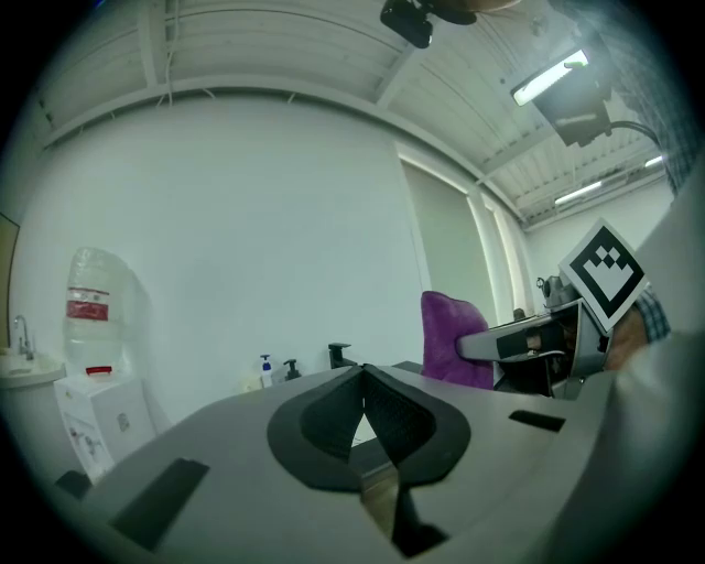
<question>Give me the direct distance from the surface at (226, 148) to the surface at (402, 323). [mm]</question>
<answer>1422 mm</answer>
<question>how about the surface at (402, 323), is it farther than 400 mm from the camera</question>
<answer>Yes</answer>
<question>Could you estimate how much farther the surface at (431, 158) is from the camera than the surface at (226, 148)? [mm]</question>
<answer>648 mm</answer>
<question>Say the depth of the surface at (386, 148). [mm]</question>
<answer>1098 mm</answer>
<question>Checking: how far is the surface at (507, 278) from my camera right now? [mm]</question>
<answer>1810 mm</answer>
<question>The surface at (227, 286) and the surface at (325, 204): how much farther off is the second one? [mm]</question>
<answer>233 mm</answer>
